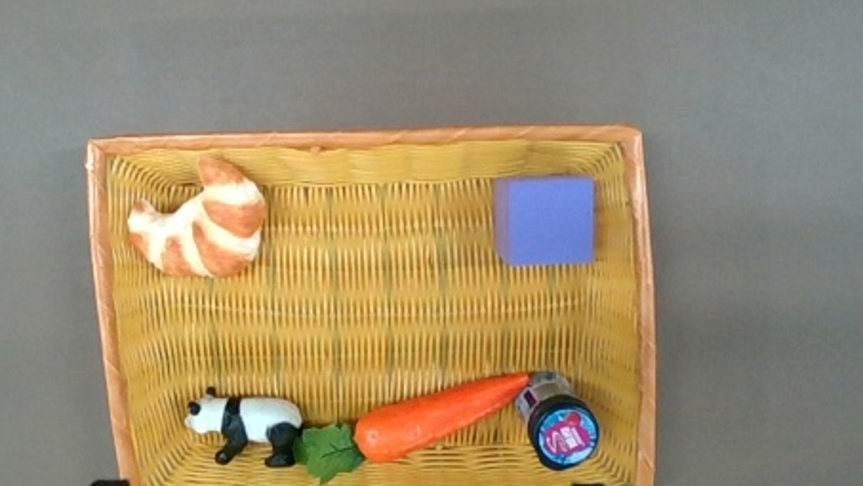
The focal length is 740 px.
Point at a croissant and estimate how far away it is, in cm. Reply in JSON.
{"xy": [200, 218], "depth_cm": 53.7}
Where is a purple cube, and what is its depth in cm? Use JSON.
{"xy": [545, 218], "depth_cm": 52.4}
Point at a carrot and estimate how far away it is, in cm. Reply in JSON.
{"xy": [441, 416], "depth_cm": 57.1}
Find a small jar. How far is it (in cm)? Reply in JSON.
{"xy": [561, 420], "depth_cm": 51.5}
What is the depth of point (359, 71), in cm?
57.9
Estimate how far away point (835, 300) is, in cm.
60.1
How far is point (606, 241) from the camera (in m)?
0.558
